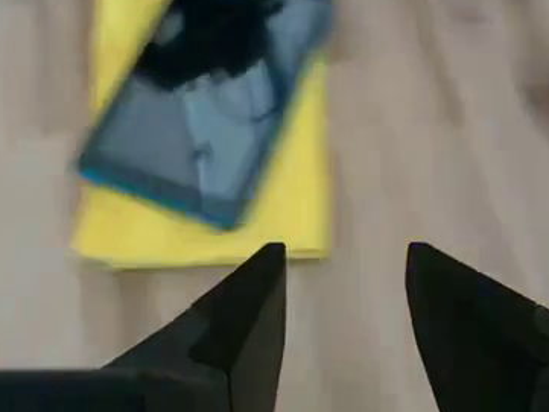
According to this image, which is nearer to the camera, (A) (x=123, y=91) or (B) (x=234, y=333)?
(B) (x=234, y=333)

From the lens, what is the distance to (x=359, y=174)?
1.048 feet

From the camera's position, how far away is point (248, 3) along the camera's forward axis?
1.120 ft

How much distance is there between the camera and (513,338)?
0.064m

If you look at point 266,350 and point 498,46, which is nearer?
point 266,350

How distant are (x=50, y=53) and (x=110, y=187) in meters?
0.126

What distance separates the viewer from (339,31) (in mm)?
355

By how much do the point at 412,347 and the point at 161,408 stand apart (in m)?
0.272

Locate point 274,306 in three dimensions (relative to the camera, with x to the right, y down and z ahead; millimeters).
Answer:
(0, 16, 80)

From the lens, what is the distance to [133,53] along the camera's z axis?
33.5 centimetres

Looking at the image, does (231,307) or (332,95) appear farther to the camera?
(332,95)

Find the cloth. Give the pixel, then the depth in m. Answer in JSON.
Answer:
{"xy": [280, 206], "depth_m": 0.296}

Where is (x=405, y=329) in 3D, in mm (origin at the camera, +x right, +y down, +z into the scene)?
(77, 72, 287)

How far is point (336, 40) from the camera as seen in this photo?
0.353 meters

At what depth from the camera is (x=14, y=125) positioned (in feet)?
1.113

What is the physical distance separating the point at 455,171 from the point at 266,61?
14.4cm

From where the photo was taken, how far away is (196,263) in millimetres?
291

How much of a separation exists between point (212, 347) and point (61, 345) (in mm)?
264
